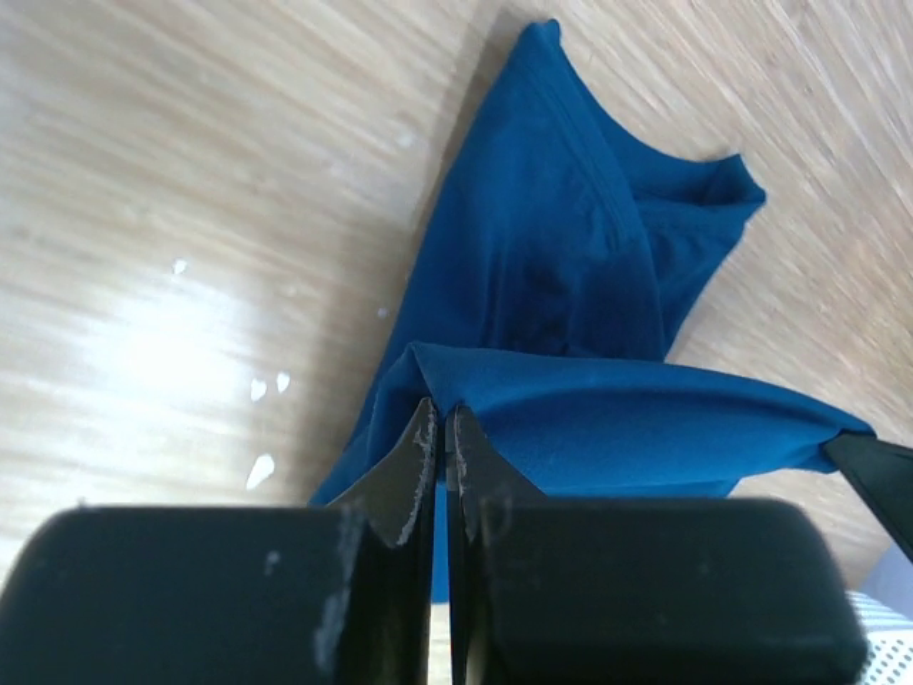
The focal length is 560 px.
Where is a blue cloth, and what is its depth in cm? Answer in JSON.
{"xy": [575, 243], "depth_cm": 26.6}
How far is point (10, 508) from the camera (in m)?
0.210
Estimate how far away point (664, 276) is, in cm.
29.8
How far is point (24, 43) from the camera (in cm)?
16.0
